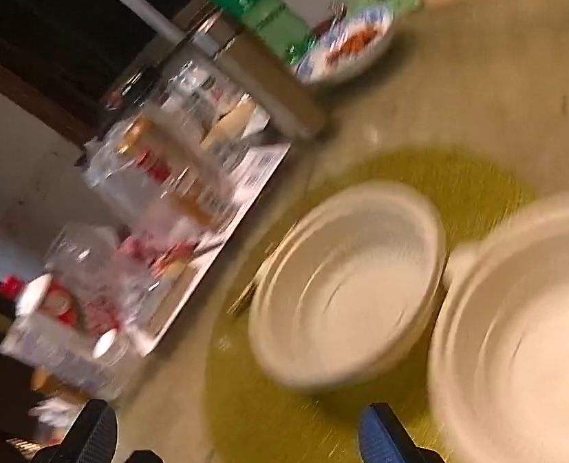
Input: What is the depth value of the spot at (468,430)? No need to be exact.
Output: Depth: 16 cm.
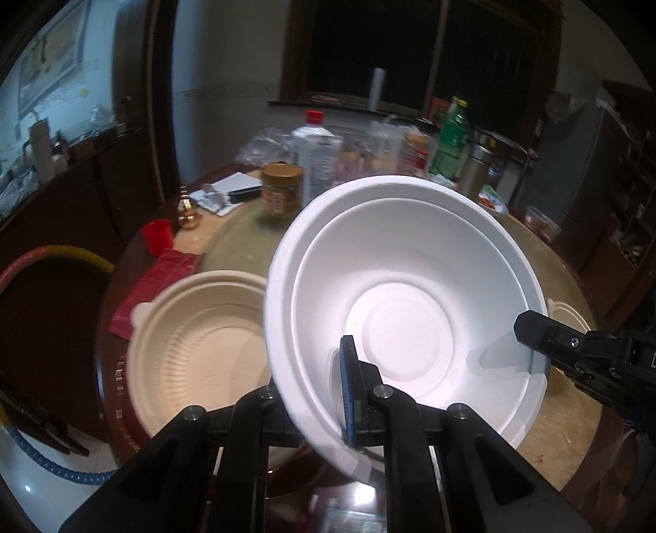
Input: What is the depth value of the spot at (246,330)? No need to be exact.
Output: Depth: 21 cm.
